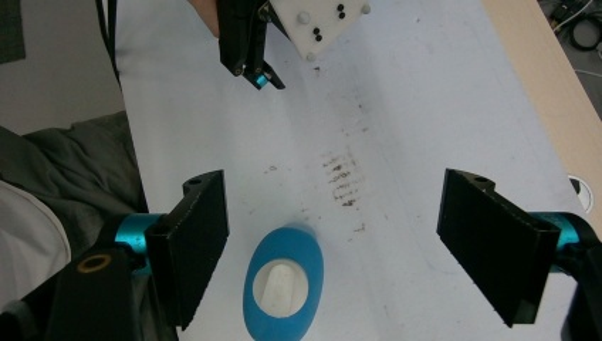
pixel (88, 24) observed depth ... 1.190 m
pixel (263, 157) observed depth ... 0.389 m
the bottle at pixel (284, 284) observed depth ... 0.171 m
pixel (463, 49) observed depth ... 0.409 m
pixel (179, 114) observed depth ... 0.404 m
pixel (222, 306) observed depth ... 0.359 m
